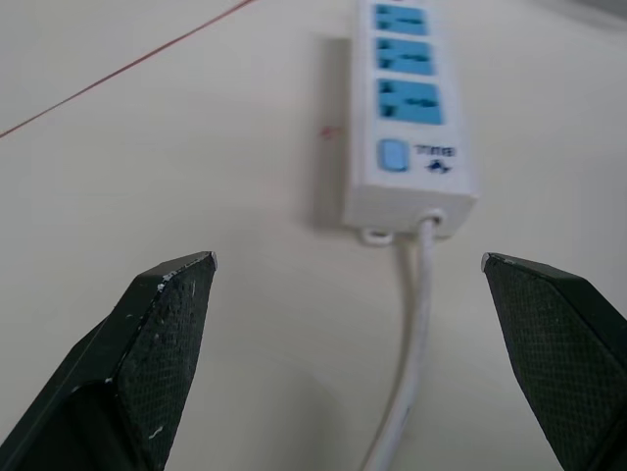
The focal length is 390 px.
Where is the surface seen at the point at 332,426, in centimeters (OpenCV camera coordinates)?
(0.7, 6.7, 13.7)

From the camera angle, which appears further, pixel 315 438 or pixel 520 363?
pixel 315 438

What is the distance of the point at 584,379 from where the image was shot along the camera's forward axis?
0.212 feet

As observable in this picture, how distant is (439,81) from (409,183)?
0.07 meters

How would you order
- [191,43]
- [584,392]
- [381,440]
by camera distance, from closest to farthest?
1. [584,392]
2. [381,440]
3. [191,43]

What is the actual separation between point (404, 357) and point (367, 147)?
3.55 inches

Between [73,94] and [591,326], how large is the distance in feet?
0.85

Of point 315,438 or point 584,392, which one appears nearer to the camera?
point 584,392

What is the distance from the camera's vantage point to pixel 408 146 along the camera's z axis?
0.17 metres

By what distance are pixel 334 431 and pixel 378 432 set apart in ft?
0.05

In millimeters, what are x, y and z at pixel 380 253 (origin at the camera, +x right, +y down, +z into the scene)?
(31, 8, 179)

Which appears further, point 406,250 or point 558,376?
point 406,250

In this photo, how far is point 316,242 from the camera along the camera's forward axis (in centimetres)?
17.9

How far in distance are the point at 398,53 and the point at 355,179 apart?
92 millimetres

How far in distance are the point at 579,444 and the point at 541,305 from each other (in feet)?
0.08

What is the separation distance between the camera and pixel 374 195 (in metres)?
0.17

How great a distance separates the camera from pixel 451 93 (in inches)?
7.66

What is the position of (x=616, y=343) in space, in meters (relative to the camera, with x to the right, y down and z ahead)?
(0.048, 0.017, 0.060)

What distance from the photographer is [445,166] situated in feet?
0.56

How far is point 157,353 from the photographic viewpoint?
0.07 m

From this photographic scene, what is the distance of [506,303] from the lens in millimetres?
92

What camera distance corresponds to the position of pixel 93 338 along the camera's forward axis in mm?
62

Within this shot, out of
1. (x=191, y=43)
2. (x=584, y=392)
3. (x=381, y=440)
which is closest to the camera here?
(x=584, y=392)
